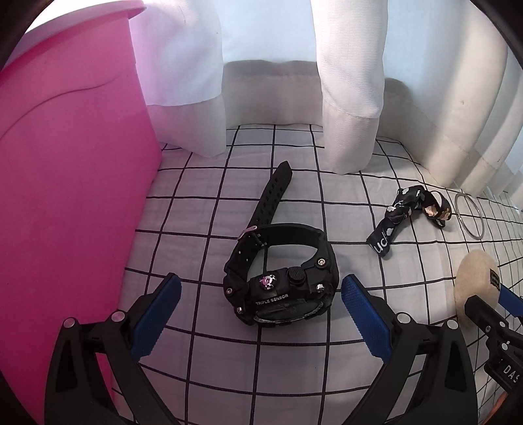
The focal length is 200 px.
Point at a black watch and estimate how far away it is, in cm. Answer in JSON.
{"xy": [281, 281], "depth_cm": 8.5}
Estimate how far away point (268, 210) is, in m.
0.159
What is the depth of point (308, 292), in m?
0.085
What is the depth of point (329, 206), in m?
0.169
